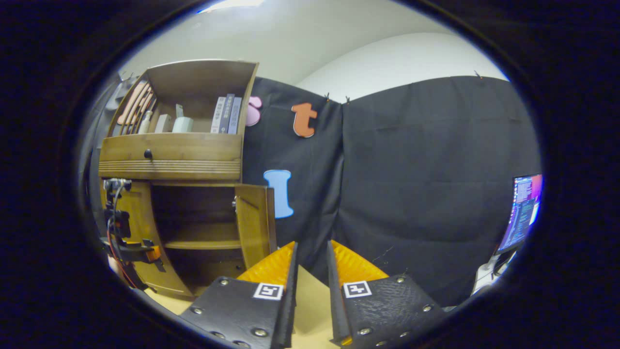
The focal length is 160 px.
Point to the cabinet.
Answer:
[170, 155]

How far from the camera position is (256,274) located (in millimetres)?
72

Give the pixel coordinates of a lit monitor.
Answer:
[526,208]

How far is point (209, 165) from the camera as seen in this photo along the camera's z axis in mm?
210

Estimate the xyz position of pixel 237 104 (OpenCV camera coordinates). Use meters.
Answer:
(-0.216, -0.245, 0.371)

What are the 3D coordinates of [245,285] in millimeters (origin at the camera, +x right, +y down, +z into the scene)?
(-32, 59, 53)

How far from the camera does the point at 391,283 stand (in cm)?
5.5

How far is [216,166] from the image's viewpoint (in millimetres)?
216

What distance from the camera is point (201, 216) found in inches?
15.24

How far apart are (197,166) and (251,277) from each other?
21.2 centimetres

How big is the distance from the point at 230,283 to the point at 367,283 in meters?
0.07

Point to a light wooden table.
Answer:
(305, 310)

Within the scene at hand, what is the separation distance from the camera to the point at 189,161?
190mm

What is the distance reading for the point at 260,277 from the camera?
0.223 ft

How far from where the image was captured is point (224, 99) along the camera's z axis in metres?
0.35
